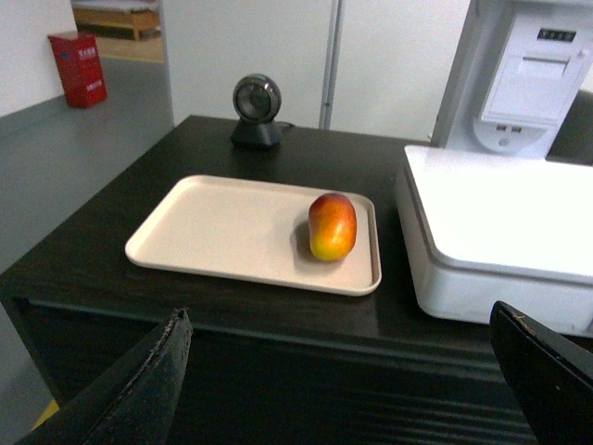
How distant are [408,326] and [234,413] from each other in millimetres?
227

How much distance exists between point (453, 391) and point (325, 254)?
198 mm

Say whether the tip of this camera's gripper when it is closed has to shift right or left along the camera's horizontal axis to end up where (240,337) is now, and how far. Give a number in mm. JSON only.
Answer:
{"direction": "left", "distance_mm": 75}

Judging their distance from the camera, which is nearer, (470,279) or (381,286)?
(470,279)

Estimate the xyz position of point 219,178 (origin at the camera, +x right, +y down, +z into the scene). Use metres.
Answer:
(-0.136, -0.081, 0.593)

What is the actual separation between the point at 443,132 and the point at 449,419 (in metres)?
0.461

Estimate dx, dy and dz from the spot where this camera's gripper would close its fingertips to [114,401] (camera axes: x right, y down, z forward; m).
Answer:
(-0.043, 0.009, -0.033)

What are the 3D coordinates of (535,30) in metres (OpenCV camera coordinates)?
(0.314, -0.272, 0.504)

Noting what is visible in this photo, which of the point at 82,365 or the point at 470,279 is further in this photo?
the point at 82,365

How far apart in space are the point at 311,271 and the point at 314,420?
172 mm

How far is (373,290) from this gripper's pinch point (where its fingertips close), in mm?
336

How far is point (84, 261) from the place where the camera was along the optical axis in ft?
1.402

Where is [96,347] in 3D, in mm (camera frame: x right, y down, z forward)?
(-234, 133, 417)

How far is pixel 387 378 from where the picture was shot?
386mm

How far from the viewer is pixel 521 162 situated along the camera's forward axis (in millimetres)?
550

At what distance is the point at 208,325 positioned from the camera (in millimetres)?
382

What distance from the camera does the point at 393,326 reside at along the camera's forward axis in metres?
0.385

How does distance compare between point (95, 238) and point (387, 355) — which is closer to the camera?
point (387, 355)

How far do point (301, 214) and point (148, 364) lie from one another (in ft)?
1.526

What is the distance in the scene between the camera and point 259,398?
16.45 inches

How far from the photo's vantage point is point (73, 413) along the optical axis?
0.215 ft

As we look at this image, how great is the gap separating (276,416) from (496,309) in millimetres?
396

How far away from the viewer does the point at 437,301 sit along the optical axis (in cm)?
36.8

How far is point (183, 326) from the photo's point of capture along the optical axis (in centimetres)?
9.5

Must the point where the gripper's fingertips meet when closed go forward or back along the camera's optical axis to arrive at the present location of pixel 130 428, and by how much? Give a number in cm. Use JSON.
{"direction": "back", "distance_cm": 2.9}
